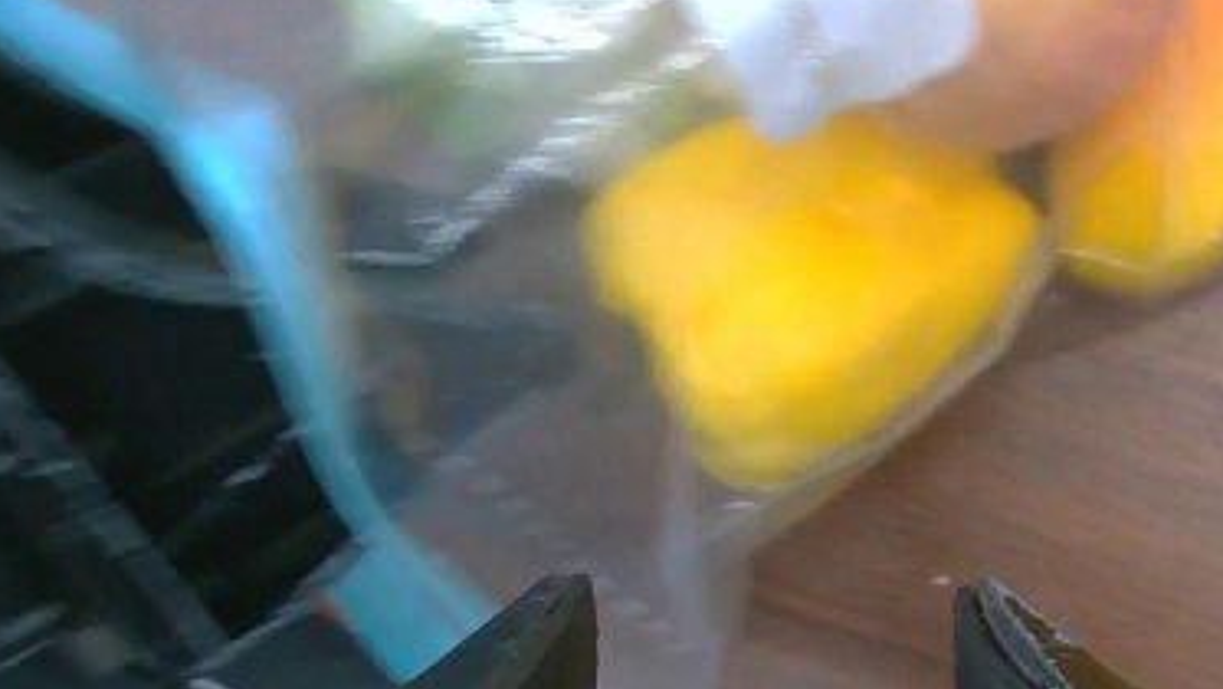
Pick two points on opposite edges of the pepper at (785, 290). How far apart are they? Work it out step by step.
Actual size: about 7.6 cm
Endpoints: (656, 371), (987, 165)
Size in the image = sqrt((987 - 656)^2 + (371 - 165)^2) = 390 px
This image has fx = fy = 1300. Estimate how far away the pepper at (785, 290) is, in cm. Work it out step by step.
Depth = focal length * actual size / size in the image = 1300 * 7.6 / 390 = 25.3 cm
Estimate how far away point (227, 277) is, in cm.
18.0
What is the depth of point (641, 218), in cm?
23.9
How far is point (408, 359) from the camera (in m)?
0.207
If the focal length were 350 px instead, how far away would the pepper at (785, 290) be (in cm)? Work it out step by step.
Depth = focal length * actual size / size in the image = 350 * 7.6 / 390 = 6.8 cm
